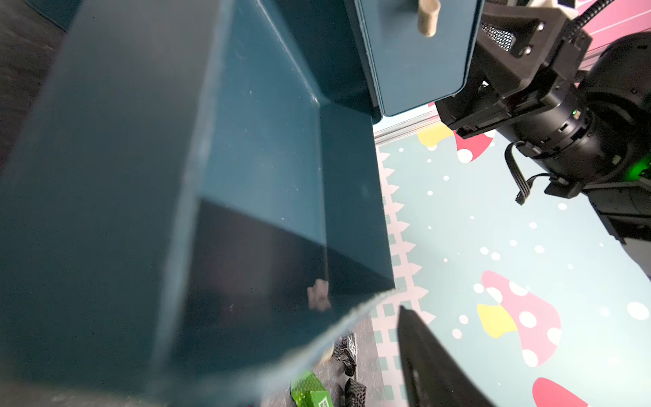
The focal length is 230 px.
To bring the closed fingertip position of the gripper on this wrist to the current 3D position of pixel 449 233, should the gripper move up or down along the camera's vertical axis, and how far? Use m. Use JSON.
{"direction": "down", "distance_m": 0.046}

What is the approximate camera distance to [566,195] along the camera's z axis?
228 millimetres

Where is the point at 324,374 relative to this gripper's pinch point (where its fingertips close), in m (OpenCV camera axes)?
(-0.005, 0.161, 0.194)

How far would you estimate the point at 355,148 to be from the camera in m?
0.22

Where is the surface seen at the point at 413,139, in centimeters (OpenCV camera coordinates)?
(29.3, -18.8, 78.8)

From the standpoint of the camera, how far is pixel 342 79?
0.21 m

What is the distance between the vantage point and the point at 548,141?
0.21 metres

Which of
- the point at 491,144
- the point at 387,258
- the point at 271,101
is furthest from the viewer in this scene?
the point at 491,144

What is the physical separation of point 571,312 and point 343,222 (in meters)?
0.65

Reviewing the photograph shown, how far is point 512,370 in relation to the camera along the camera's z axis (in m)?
0.51

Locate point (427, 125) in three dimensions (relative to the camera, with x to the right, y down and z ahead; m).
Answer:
(0.340, -0.230, 0.779)

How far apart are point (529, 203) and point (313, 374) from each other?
2.211ft

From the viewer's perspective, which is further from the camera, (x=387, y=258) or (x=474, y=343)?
(x=474, y=343)

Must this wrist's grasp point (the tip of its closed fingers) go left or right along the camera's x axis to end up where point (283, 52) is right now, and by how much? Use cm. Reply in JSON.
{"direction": "left", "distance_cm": 3.5}

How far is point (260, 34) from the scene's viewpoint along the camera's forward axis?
14.7 cm

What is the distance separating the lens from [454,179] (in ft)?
2.28

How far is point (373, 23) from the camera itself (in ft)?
0.44

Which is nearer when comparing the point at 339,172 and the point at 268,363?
the point at 268,363

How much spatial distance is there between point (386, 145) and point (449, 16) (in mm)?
701

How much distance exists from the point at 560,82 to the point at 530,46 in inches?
1.34

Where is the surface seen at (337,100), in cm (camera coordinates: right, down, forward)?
(0.9, -9.2, 23.2)

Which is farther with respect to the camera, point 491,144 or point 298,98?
point 491,144

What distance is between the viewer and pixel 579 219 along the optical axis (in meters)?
0.55

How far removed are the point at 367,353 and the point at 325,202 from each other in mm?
422

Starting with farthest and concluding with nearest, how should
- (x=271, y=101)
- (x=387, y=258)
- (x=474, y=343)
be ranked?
(x=474, y=343), (x=387, y=258), (x=271, y=101)

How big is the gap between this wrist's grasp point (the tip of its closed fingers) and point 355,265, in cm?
9.9

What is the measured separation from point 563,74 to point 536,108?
1.01 inches
